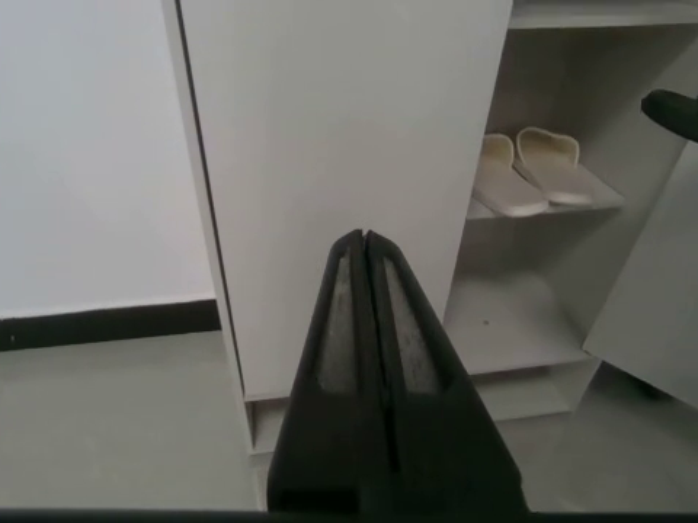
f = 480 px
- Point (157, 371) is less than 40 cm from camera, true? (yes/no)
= no
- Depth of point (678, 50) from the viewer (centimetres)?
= 54.0
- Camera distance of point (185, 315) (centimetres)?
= 86.2
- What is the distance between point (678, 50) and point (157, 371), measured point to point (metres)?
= 0.863
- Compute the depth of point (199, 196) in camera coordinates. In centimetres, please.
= 43.8
